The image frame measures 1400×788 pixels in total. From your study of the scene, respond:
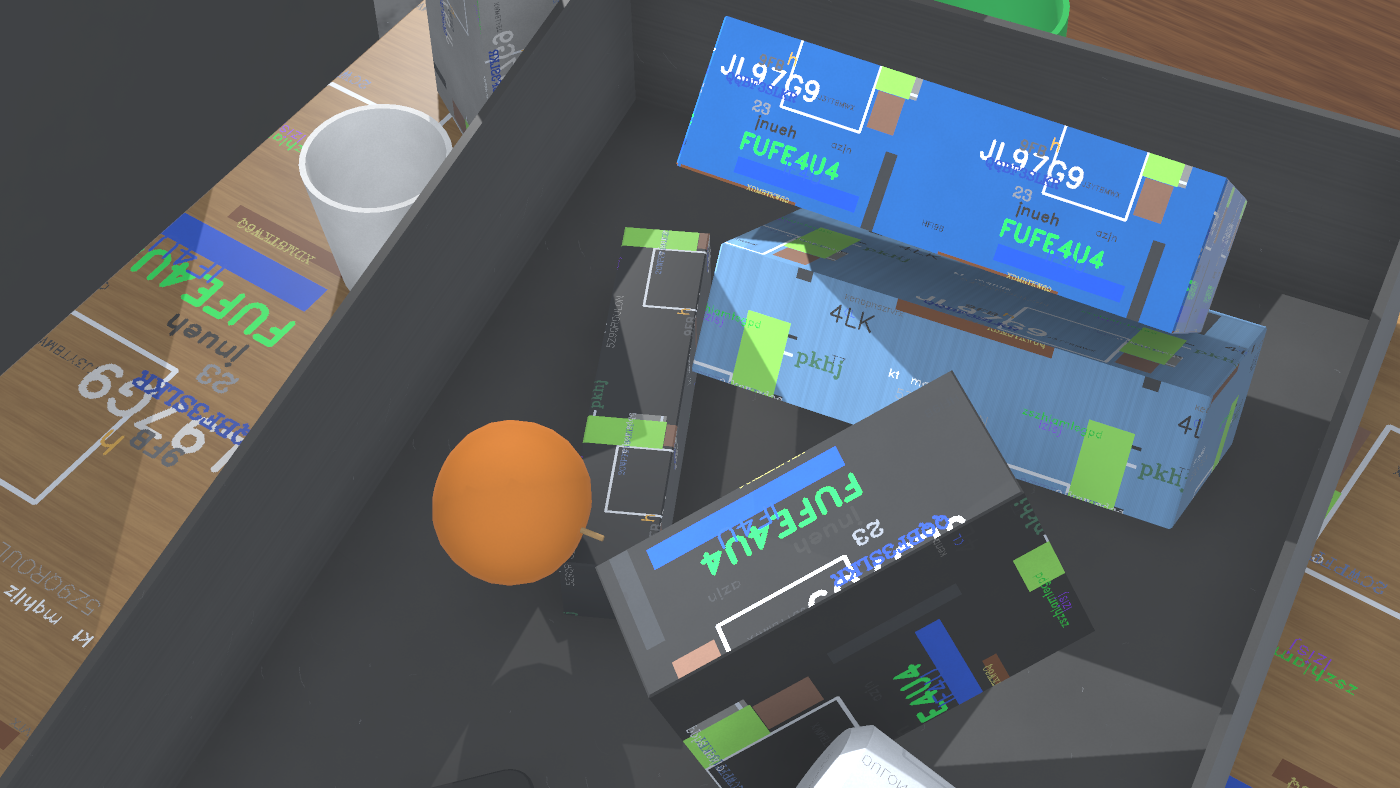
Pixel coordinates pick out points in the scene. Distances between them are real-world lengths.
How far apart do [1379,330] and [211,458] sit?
0.522 m

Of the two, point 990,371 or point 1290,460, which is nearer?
point 990,371

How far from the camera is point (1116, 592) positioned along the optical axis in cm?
112.5

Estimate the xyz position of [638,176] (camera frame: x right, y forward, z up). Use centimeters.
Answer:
(-3.1, 129.4, 10.9)

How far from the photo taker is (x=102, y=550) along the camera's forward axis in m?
1.154

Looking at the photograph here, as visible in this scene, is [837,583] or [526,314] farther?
[526,314]

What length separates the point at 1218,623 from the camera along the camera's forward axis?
111.4 cm

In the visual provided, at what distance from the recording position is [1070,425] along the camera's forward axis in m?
1.042

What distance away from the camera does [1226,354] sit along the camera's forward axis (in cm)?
109.3

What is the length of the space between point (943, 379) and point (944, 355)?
0.080 metres

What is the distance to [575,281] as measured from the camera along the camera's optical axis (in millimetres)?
1249

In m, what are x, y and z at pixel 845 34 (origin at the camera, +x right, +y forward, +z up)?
(0.069, 1.233, 0.171)

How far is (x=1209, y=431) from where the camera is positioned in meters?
1.058

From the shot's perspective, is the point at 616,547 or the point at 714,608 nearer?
the point at 714,608

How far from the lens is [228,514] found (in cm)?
103.7

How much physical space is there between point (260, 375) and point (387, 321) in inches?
4.74

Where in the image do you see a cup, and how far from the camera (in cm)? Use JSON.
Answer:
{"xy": [369, 176], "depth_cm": 124.9}

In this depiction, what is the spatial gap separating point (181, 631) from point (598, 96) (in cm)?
38.0
